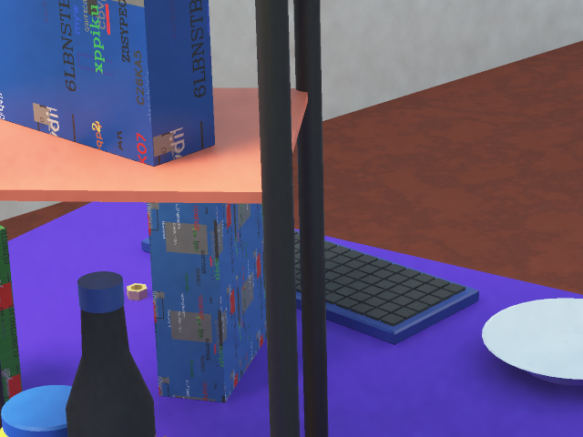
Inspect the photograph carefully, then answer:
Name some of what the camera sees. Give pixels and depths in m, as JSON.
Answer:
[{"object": "nut", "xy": [137, 291], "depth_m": 1.576}]

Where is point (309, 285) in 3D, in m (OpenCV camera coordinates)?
(0.013, 0.051, 1.186)

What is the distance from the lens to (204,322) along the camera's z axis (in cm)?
134.7

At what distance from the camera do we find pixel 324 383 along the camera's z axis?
4.003 ft

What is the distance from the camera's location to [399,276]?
5.176 feet

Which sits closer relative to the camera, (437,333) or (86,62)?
(86,62)

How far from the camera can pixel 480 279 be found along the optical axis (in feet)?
5.276

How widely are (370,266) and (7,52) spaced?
24.84 inches

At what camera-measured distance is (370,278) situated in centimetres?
157.5

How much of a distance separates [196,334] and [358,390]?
15.5 centimetres

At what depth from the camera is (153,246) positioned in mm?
1333

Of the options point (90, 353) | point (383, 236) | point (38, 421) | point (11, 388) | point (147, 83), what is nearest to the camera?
point (147, 83)

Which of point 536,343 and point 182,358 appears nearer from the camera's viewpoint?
point 182,358

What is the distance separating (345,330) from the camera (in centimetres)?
150.4

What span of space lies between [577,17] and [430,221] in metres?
1.876

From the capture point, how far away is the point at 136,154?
99.4 cm

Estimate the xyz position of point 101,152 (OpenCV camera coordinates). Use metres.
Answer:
(-0.123, -0.043, 1.016)

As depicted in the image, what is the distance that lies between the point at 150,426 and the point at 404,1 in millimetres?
4127
